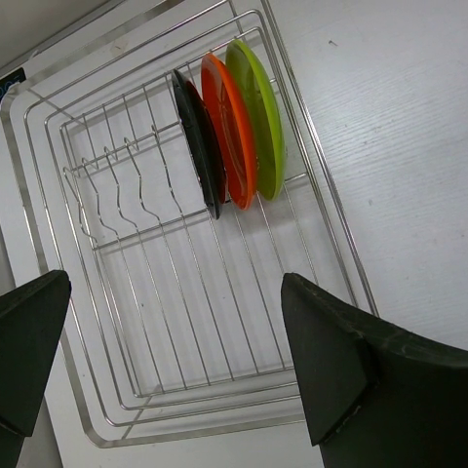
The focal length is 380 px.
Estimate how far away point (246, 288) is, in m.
0.445
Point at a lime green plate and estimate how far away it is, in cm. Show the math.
Position in the image: (247, 70)
Opposite edges: (241, 41), (278, 192)
Apparent size = sqrt((278 - 241)**2 + (192 - 41)**2) = 155 px
Actual size ~ 12.8 cm
Depth = focal length * actual size / apparent size = 380 * 12.8 / 155 = 31.4 cm
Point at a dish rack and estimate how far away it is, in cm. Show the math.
Position in the image: (177, 350)
Opposite edges: (141, 38), (245, 429)
Apparent size = sqrt((245 - 141)**2 + (429 - 38)**2) = 405 px
Actual size ~ 49.7 cm
Depth = focal length * actual size / apparent size = 380 * 49.7 / 405 = 46.6 cm
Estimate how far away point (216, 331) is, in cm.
45.7
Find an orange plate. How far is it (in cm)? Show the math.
Position in the image: (231, 129)
Opposite edges: (210, 54), (251, 199)
Apparent size = sqrt((251 - 210)**2 + (199 - 54)**2) = 151 px
Actual size ~ 12.9 cm
Depth = focal length * actual size / apparent size = 380 * 12.9 / 151 = 32.5 cm
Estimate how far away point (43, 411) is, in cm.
56.0
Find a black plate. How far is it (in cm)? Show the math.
Position in the image: (201, 138)
Opposite edges: (183, 75), (221, 206)
Apparent size = sqrt((221 - 183)**2 + (206 - 75)**2) = 136 px
Actual size ~ 12.0 cm
Depth = focal length * actual size / apparent size = 380 * 12.0 / 136 = 33.5 cm
